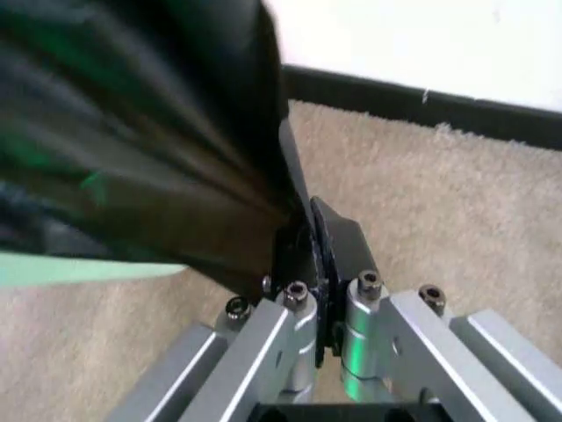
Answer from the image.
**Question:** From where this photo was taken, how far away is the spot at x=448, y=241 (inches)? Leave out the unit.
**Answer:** 16

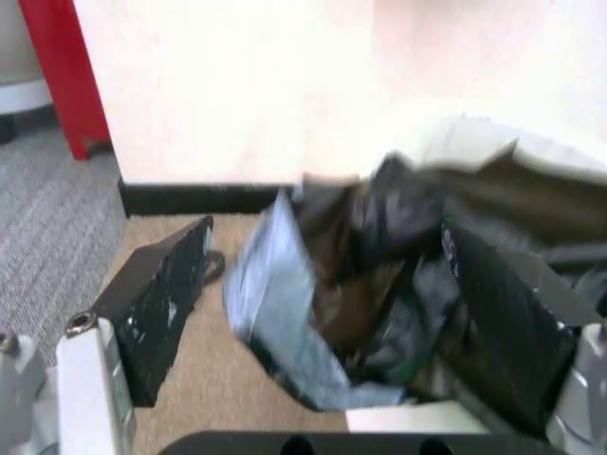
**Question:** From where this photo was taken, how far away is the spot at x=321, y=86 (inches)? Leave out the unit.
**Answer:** 20

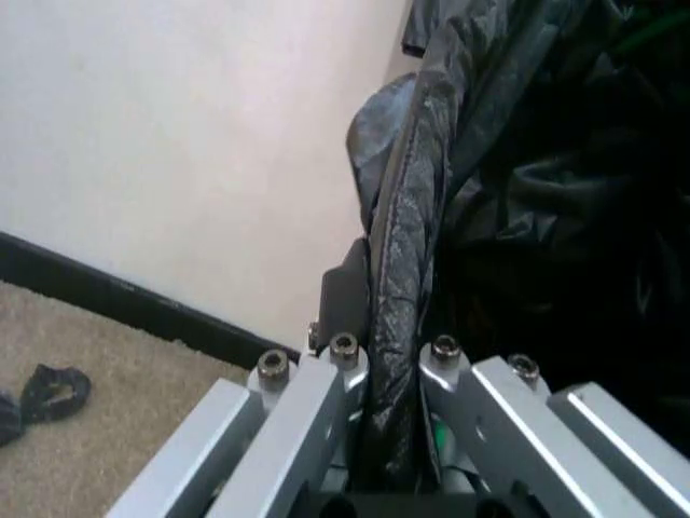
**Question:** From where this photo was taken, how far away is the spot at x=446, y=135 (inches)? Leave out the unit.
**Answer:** 4

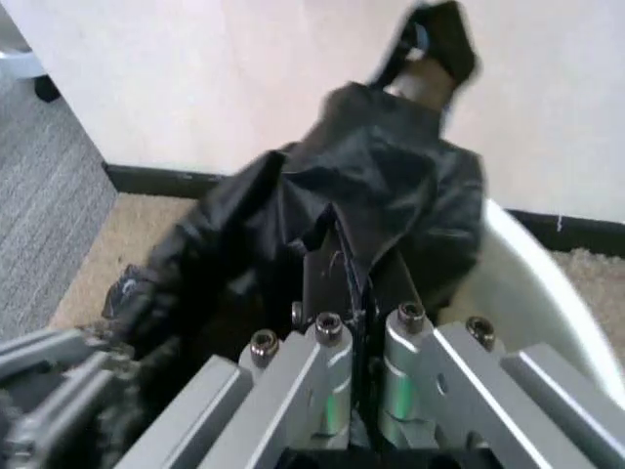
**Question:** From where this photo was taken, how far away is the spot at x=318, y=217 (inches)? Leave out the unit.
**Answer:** 5

